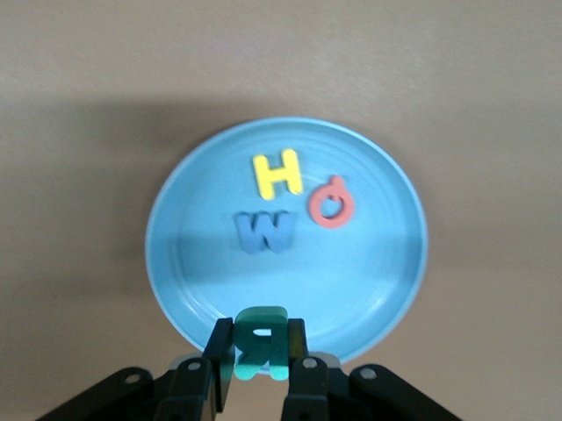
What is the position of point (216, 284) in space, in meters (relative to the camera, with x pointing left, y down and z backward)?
(0.051, 0.056, -0.261)

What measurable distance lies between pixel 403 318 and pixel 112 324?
0.240 metres

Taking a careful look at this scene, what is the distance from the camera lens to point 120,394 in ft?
0.330

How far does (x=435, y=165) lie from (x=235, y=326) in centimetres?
18.9

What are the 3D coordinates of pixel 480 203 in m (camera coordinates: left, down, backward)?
(-0.153, -0.006, -0.261)

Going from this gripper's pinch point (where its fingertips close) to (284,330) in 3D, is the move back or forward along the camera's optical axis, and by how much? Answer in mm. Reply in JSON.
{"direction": "back", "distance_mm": 19}

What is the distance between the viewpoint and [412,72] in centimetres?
23.0

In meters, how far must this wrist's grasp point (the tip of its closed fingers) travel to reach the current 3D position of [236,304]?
0.107

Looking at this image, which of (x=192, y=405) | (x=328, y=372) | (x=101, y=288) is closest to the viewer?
(x=192, y=405)

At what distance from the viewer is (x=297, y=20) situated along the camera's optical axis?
0.217m

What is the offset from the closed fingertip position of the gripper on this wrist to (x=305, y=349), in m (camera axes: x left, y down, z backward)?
(-0.019, -0.007, 0.033)

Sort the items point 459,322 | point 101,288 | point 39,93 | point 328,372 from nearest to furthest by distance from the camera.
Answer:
point 328,372 → point 39,93 → point 101,288 → point 459,322

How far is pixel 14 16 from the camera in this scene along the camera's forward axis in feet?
0.679

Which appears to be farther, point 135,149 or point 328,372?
point 135,149

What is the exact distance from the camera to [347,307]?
271 millimetres

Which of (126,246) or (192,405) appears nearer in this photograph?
(192,405)

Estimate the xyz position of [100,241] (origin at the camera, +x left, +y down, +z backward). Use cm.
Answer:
(13.6, 2.2, -25.2)

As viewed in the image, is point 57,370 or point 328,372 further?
point 57,370

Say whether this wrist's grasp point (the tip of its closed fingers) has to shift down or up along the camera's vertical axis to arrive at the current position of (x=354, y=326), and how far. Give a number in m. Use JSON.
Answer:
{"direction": "down", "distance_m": 0.032}

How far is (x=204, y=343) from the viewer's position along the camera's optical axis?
258mm

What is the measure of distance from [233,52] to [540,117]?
22.4cm

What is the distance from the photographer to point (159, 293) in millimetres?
241

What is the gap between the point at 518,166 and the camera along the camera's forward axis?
0.254 m

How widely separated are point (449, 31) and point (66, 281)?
0.329 metres

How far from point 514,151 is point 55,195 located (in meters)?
0.335

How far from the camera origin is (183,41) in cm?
21.6

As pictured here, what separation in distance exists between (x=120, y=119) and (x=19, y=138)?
0.227 ft
